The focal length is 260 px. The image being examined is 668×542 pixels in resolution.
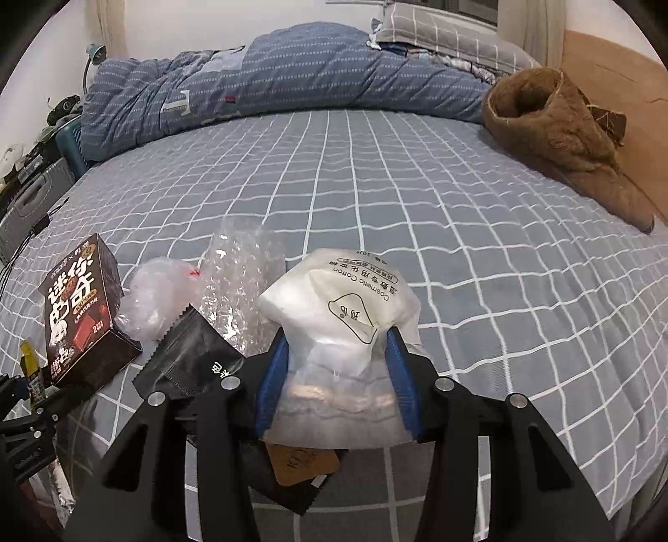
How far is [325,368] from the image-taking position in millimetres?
88

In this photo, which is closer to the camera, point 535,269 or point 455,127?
point 535,269

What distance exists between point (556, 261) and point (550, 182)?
26.8 cm

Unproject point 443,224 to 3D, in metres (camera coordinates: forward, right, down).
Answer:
(0.248, 0.107, -0.049)

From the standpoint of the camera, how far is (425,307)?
181mm

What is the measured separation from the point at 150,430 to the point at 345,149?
452mm

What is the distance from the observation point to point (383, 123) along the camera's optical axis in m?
0.551

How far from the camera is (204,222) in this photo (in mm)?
267

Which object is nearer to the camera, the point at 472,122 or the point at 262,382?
the point at 262,382

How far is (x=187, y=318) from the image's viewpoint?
117mm

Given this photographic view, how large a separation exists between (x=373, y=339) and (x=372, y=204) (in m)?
0.206

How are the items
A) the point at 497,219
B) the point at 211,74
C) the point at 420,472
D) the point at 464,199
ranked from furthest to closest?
the point at 211,74
the point at 464,199
the point at 497,219
the point at 420,472

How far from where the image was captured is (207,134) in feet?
1.882

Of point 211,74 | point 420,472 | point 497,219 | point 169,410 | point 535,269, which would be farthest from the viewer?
point 211,74

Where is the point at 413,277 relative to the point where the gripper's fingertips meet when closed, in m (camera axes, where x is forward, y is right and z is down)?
(0.070, 0.057, -0.032)

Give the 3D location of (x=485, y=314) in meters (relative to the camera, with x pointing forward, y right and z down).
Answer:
(0.174, 0.112, 0.033)

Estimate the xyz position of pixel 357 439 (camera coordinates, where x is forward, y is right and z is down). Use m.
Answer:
(0.077, 0.006, 0.059)

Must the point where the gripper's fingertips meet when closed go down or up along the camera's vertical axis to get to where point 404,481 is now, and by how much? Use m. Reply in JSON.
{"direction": "down", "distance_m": 0.075}

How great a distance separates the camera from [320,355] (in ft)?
0.298

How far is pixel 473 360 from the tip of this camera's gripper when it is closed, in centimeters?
9.4

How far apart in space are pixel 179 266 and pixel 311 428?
12.4cm

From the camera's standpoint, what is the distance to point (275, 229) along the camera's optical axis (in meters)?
0.249

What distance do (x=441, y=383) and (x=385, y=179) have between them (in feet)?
0.978

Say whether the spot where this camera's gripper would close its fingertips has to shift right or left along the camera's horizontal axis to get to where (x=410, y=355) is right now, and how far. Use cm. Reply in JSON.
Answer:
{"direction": "right", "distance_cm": 2.5}

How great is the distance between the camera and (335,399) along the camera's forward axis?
0.080 m

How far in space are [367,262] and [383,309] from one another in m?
0.029

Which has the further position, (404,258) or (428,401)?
(404,258)
